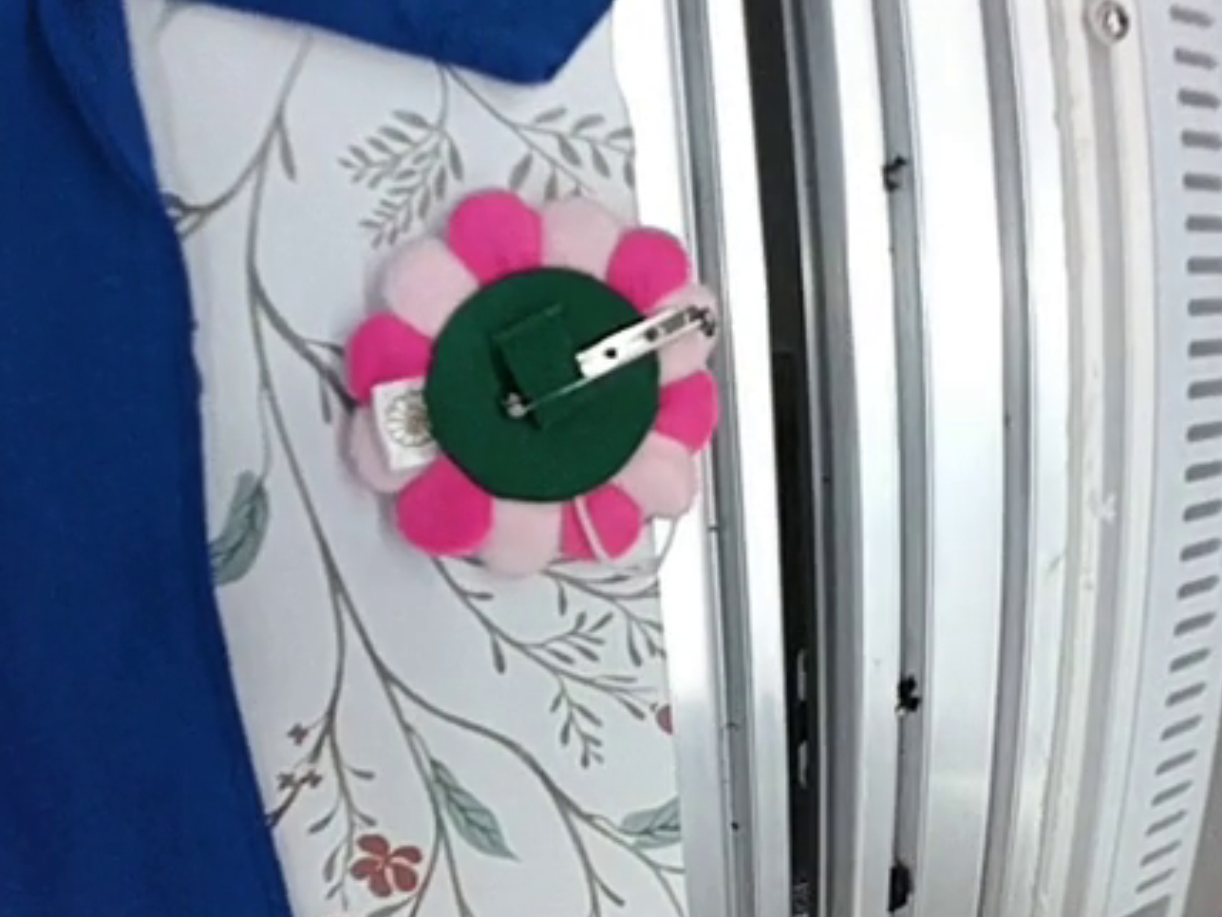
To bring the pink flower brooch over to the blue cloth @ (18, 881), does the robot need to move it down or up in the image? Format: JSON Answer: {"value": "down"}
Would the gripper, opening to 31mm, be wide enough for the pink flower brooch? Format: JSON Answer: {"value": false}
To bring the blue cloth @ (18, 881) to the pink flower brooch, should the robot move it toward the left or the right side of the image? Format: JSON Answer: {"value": "right"}
